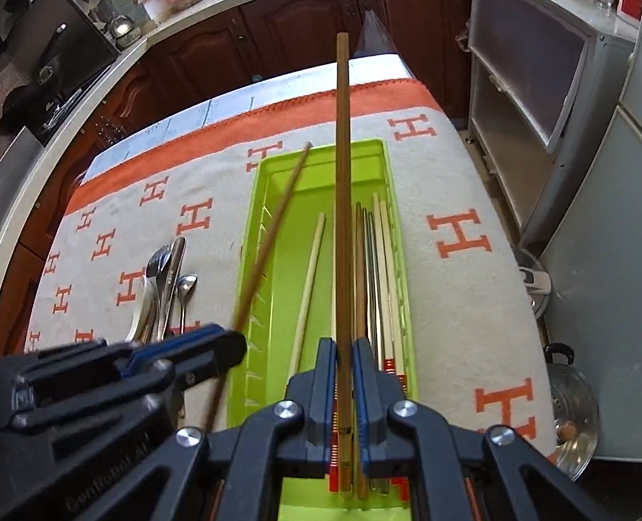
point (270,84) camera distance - 46.9 cm
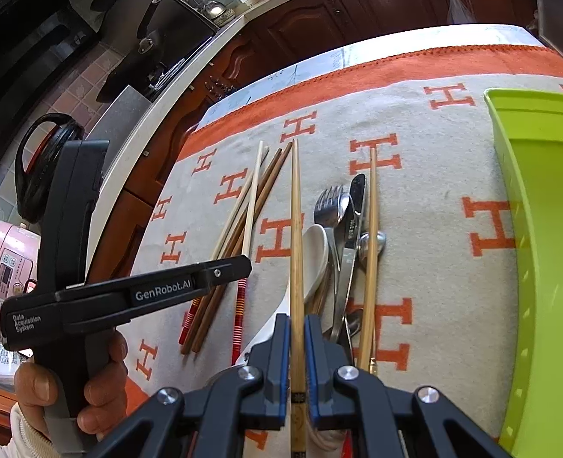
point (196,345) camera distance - 22.2 cm
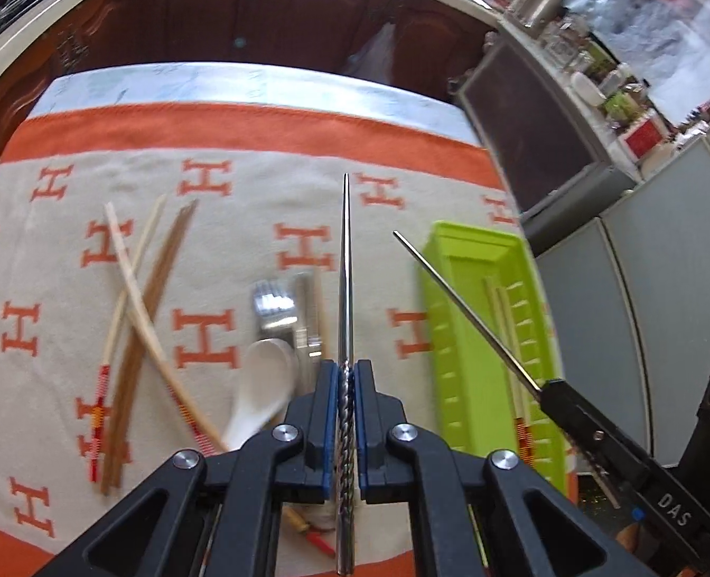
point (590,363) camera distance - 55.7 cm
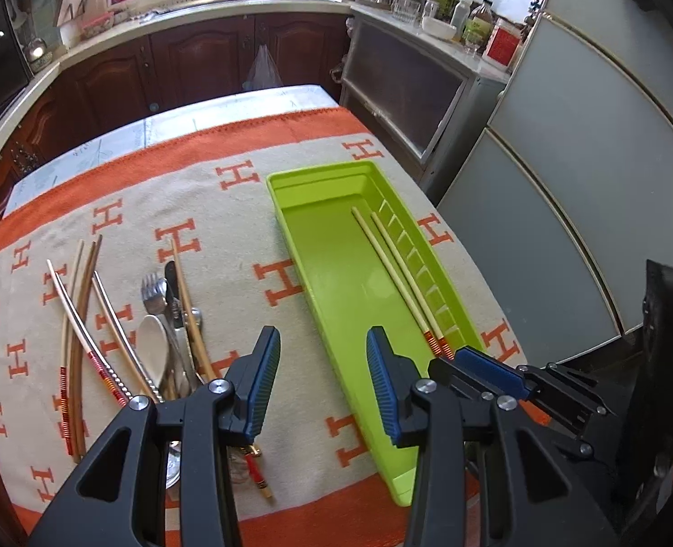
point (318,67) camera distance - 88.7 cm
